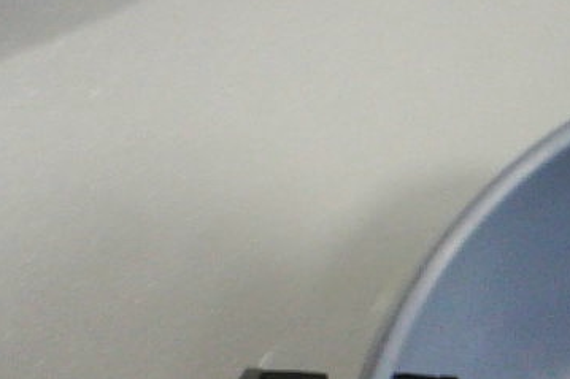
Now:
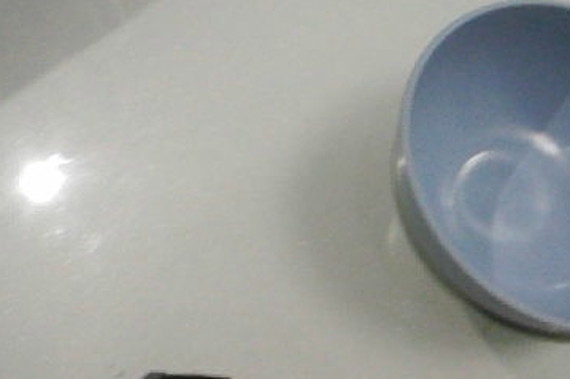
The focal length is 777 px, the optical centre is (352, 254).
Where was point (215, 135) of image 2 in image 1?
[177, 205]
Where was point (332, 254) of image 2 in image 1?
hidden
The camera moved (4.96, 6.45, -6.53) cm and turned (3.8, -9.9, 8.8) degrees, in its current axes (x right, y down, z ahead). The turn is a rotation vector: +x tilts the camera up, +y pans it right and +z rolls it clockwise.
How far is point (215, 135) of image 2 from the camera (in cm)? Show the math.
Same point in image 1: (177, 205)
Lens distortion: small
Without the rotation = (177, 205) rotated by (-3.8, 9.9, -8.8) degrees = (312, 274)
Parallax in y = 274 - 135 = 139 px
Pixels from centre = 274 - 254 = 20 px
Depth = (focal length * move down - pixels from centre * move ahead) / parallax = (777 * 6.45 - 20 * (-6.53)) / 139 = (5011.65 - (-130.6)) / 139 = 5142.25 / 139 = 37.0 cm
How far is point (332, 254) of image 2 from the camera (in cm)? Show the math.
Same point in image 1: hidden, so can't triangulate
Depth by eye ~ 35.3 cm
